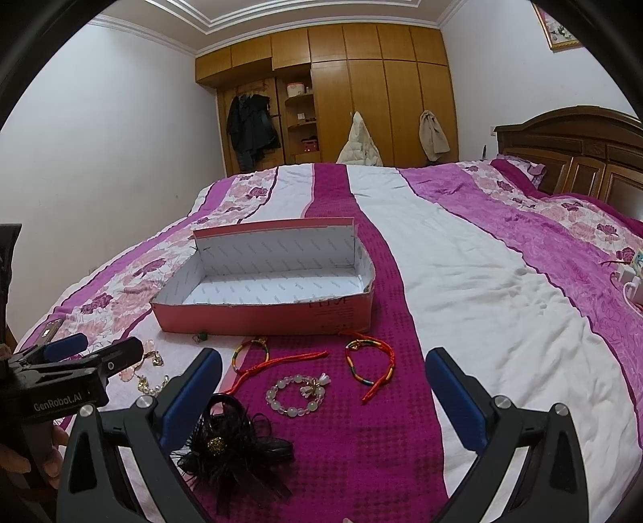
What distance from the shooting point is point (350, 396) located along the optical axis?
0.19 m

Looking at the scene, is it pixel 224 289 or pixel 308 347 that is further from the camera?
pixel 224 289

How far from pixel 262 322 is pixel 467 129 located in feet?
9.17

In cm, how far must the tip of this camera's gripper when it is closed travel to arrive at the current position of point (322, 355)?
10.9

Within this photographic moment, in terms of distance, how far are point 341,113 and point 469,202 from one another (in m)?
2.00

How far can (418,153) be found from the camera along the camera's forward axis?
229.8cm

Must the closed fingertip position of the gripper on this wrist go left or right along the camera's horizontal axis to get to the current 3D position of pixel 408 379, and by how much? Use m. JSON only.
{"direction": "right", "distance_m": 0.074}

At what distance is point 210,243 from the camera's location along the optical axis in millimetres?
384

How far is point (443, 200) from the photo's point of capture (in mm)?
838

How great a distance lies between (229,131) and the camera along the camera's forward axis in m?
2.67

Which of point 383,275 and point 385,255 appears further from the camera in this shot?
point 385,255

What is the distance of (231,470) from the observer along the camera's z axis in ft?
0.37

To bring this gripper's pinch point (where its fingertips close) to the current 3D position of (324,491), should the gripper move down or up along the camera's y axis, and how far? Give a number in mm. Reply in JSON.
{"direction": "down", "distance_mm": 101}

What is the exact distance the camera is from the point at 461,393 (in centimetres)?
6.9

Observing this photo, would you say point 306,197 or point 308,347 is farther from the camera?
point 306,197

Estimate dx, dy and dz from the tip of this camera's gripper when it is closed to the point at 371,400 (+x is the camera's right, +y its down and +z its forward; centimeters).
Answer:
(3.9, 6.1, 5.0)

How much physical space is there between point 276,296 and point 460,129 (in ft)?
9.41

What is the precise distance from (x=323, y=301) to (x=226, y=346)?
12.0 centimetres

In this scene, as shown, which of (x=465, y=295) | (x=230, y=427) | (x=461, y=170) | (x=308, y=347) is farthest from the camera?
(x=461, y=170)

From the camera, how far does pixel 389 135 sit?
224.3cm

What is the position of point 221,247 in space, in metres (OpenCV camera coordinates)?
(-0.168, -0.054, 0.389)

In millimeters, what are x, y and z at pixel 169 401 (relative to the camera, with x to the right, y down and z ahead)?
(-51, 41, 63)

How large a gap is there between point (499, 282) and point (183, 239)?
76.9 centimetres

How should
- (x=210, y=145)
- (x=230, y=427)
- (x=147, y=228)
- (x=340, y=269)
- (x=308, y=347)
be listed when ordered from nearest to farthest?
(x=230, y=427)
(x=308, y=347)
(x=340, y=269)
(x=147, y=228)
(x=210, y=145)

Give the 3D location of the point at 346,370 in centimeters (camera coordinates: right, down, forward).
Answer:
(2.2, 8.2, 21.2)

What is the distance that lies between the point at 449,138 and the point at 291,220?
275.6 cm

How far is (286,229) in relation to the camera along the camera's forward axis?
37.1cm
